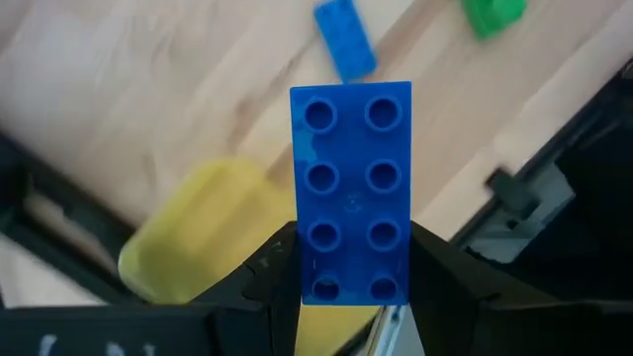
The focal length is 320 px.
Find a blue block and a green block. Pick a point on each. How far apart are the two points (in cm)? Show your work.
Blue block: at (350, 117), depth ≈ 8.7 cm
Green block: at (491, 14), depth ≈ 25.8 cm
Difference across the image ≈ 17.7 cm
Depth difference = 25.8 - 8.7 = 17.1 cm
Total distance = sqrt(difference across the image^2 + depth difference^2) = sqrt(17.7^2 + 17.1^2) = 24.6 cm
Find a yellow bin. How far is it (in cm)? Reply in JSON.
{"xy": [227, 209], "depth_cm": 31.3}
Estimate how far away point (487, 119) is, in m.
0.31
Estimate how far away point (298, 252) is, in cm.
8.6
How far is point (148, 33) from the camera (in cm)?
27.1
